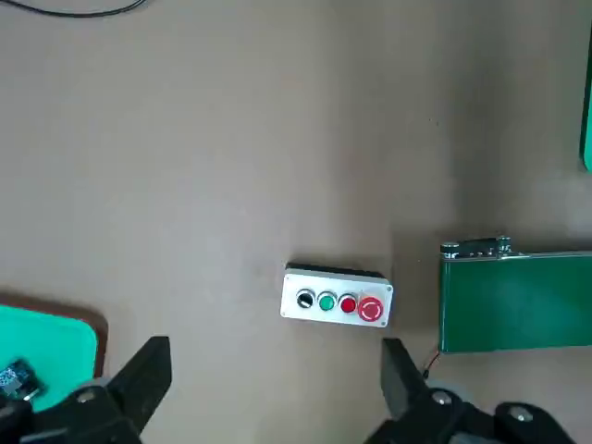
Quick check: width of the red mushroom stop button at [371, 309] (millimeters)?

36 mm

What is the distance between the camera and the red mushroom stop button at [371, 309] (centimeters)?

54.1 cm

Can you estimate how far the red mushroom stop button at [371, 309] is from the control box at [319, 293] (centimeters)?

8.1 cm

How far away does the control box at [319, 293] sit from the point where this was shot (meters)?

0.555 m

